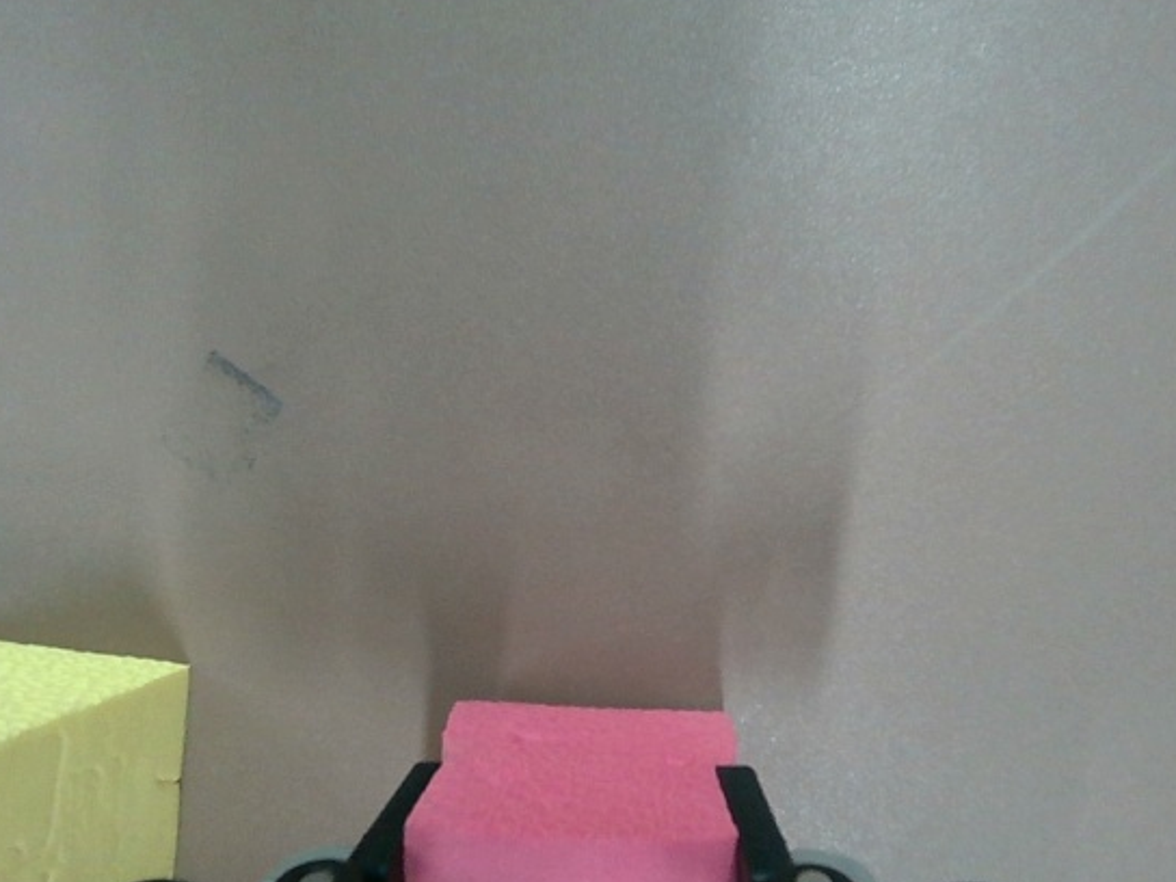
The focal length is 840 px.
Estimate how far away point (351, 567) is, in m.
0.185
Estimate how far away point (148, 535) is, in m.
0.186
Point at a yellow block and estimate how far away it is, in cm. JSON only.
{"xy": [59, 744], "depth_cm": 15.0}
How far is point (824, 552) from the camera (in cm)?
18.2
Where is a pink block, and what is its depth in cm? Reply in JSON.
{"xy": [569, 848], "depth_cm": 12.4}
